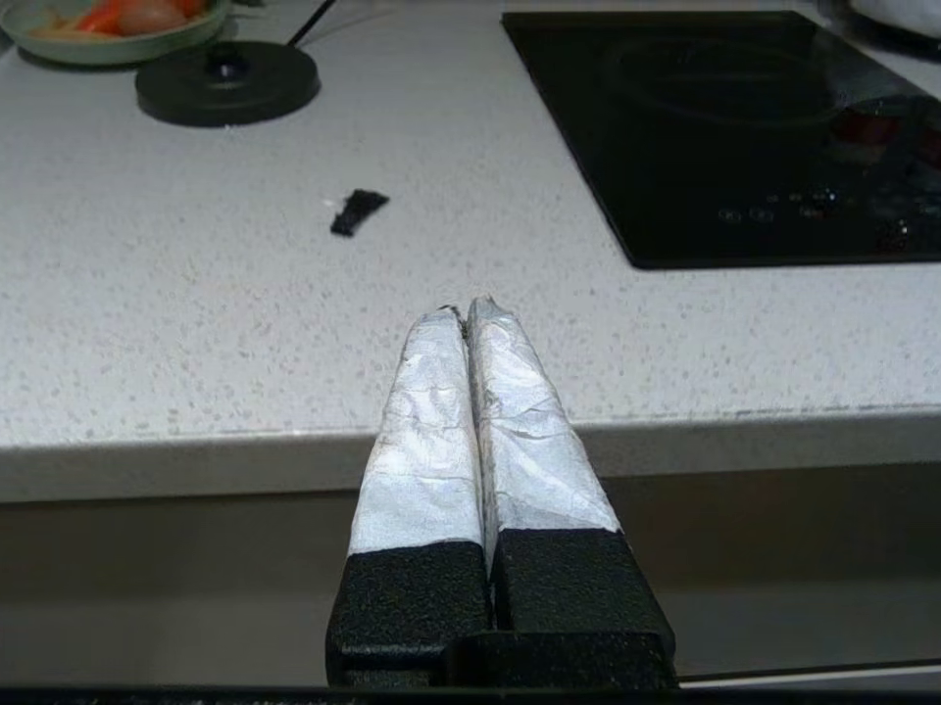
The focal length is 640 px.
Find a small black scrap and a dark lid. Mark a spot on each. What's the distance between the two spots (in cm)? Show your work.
Small black scrap: at (363, 202), depth ≈ 38.1 cm
Dark lid: at (220, 84), depth ≈ 46.9 cm
Gap across the image ≈ 15.7 cm
Depth gap = 46.9 - 38.1 = 8.8 cm
Total distance = √(gap across the image² + depth gap²) = √(15.7² + 8.8²) = 18.0 cm
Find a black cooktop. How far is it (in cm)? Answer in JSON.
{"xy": [768, 155], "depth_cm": 42.2}
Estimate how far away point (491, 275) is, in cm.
33.3
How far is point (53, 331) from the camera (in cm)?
29.8
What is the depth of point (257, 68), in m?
0.494
